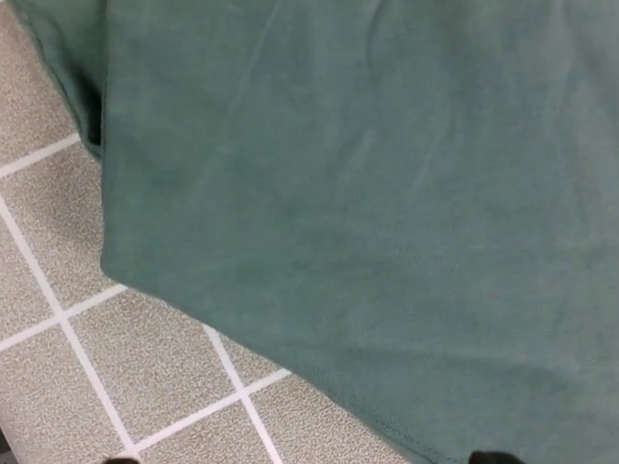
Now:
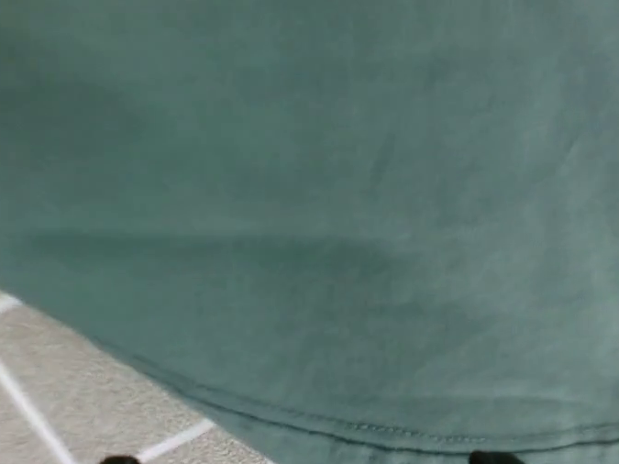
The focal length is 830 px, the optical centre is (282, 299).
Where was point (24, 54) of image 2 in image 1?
[305, 224]
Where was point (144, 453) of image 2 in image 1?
out of view
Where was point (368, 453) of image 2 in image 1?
out of view
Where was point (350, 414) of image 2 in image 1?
out of view
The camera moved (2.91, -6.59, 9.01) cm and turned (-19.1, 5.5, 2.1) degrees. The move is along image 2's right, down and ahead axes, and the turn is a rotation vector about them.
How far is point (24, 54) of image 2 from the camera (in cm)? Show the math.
Same point in image 1: (305, 224)
Lens distortion: small
Without the rotation = (305, 224) rotated by (19.1, -5.5, -2.1) degrees = (214, -75)
Disparity in x = 214 - 24 = 190 px
Pixels from centre = 214 - 282 = -68 px
Depth = (focal length × move right - pixels from centre × move ahead) / disparity = (830 × 2.91 - (-68) × 9.01) / 190 = (2415.3 - (-612.68)) / 190 = 3027.98 / 190 = 15.9 cm
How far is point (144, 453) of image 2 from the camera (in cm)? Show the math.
Same point in image 1: out of view, so can't triangulate
Depth ≈ 20.0 cm
